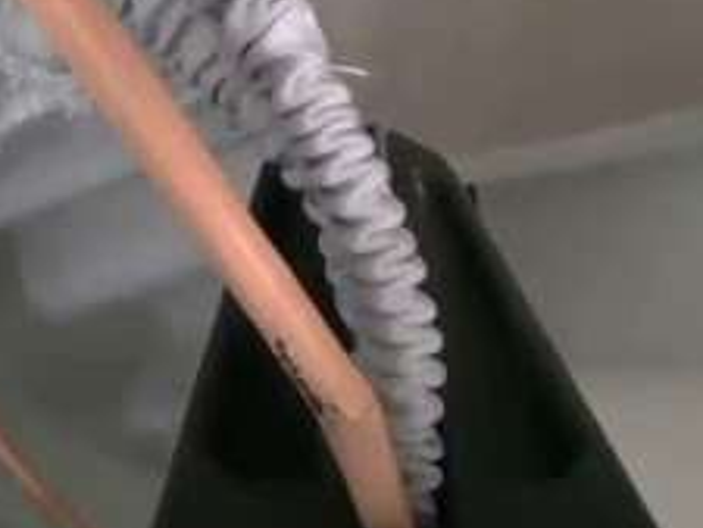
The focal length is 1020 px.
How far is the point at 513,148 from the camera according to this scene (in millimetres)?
1223

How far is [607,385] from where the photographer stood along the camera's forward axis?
115.6cm

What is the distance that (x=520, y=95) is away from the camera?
3.969 ft

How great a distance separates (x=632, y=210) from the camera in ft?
3.750

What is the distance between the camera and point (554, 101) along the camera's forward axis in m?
1.177

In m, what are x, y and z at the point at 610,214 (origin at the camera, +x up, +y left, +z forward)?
(0.059, -0.288, 1.163)

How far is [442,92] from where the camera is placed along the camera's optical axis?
1288 mm

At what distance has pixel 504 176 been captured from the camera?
4.075 feet

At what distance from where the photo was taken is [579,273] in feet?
3.924

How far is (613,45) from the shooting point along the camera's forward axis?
1.113m
